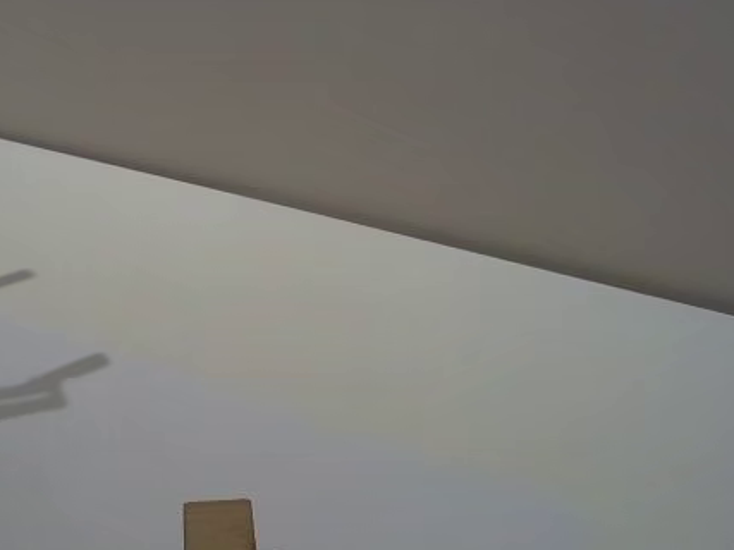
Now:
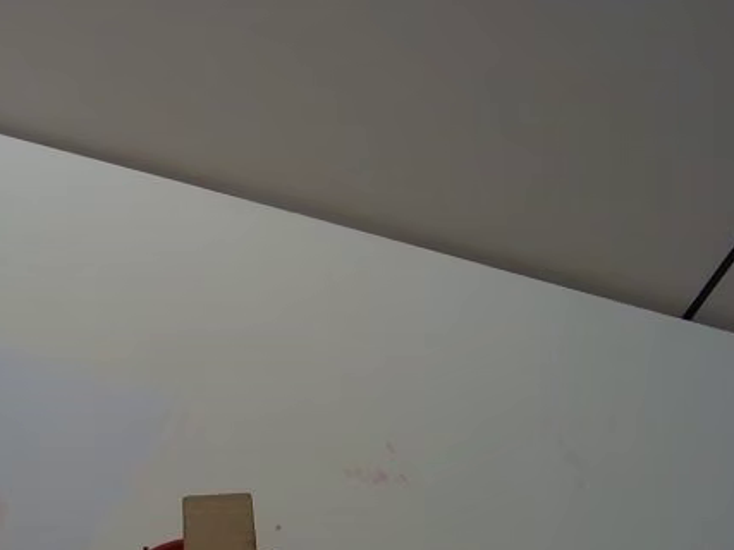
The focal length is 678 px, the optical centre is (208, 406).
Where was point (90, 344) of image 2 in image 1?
[447, 447]
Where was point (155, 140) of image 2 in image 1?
[450, 212]
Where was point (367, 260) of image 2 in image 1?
[710, 346]
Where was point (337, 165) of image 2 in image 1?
[667, 240]
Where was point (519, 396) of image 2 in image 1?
out of view
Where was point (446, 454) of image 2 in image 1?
out of view
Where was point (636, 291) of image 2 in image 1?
out of view
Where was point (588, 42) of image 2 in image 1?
out of view
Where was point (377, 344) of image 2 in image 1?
out of view
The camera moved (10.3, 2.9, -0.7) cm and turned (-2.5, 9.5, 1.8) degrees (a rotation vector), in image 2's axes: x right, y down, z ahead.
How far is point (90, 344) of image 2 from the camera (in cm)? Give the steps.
Match in image 1: (447, 447)
Lens distortion: small
With the camera's turn undone = (447, 447) rotated by (2.5, -9.5, -1.8) degrees = (327, 411)
Disparity in x = 327 - 90 = 237 px
Pixels from centre = 327 - 208 = 119 px
Depth = (focal length * move right - pixels from centre * move ahead) / disparity = (678 * 10.3 - 119 * (-0.7)) / 237 = (6983.4 - (-83.3)) / 237 = 7066.7 / 237 = 29.8 cm
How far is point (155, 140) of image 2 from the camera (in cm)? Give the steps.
Match in image 1: (450, 212)
Lens distortion: small
With the camera's turn undone = (450, 212) rotated by (2.5, -9.5, -1.8) degrees = (325, 183)
Disparity in x = 325 - 155 = 170 px
Pixels from centre = 325 - 208 = 117 px
Depth = (focal length * move right - pixels from centre * move ahead) / disparity = (678 * 10.3 - 117 * (-0.7)) / 170 = (6983.4 - (-81.9)) / 170 = 7065.3 / 170 = 41.6 cm
